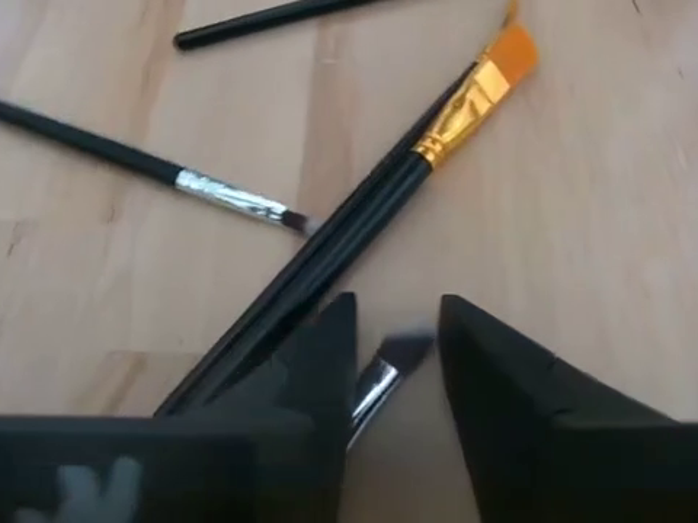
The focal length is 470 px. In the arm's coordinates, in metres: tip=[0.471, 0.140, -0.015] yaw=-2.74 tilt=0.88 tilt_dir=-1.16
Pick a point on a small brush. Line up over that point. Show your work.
Small brush: pixel (404, 346)
Spot straight below the gripper: (406, 344)
Gap right in the picture ≈ -0.001 m
Gap up in the picture ≈ -0.005 m
Picture right, in the arm's axes = (cos(yaw), sin(yaw)) = (cos(-2.74), sin(-2.74)) = (-0.920, -0.391)
Picture up, in the arm's axes = (-sin(yaw), cos(yaw)) = (0.391, -0.920)
Move = gap right * picture right + gap up * picture up = -0.001 * (-0.920, -0.391) + (-0.005) * (0.391, -0.920) = (-0.001, 0.005) m
Target = tip + move = (0.471, 0.140) + (-0.001, 0.005) = (0.470, 0.145) m
Length of the move = sqrt((-0.001)^2 + 0.005^2) = 0.005 m
Lined up before the move (within 0.02 m)? 0.005 < 0.02, so yes
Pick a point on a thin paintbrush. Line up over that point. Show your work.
Thin paintbrush: pixel (172, 175)
Spot straight below the gripper: (406, 344)
Gap right in the picture ≈ -0.054 m
Gap up in the picture ≈ 0.033 m
Picture right, in the arm's axes = (cos(yaw), sin(yaw)) = (cos(-2.74), sin(-2.74)) = (-0.920, -0.391)
Picture up, in the arm's axes = (-sin(yaw), cos(yaw)) = (0.391, -0.920)
Move = gap right * picture right + gap up * picture up = -0.054 * (-0.920, -0.391) + 0.033 * (0.391, -0.920) = (0.063, -0.009) m
Target = tip + move = (0.471, 0.140) + (0.063, -0.009) = (0.534, 0.131) m
Length of the move = sqrt(0.063^2 + (-0.009)^2) = 0.064 m
Lined up before the move (within 0.02 m)? 0.064 >= 0.02, so no
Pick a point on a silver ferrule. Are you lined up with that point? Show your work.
Silver ferrule: pixel (201, 186)
Spot straight below the gripper: (406, 344)
Gap right in the picture ≈ -0.047 m
Gap up in the picture ≈ 0.031 m
Picture right, in the arm's axes = (cos(yaw), sin(yaw)) = (cos(-2.74), sin(-2.74)) = (-0.920, -0.391)
Picture up, in the arm's axes = (-sin(yaw), cos(yaw)) = (0.391, -0.920)
Move = gap right * picture right + gap up * picture up = -0.047 * (-0.920, -0.391) + 0.031 * (0.391, -0.920) = (0.055, -0.010) m
Target = tip + move = (0.471, 0.140) + (0.055, -0.010) = (0.526, 0.130) m
Length of the move = sqrt(0.055^2 + (-0.010)^2) = 0.056 m
Lined up (within 0.02 m)? 0.056 >= 0.02, so no
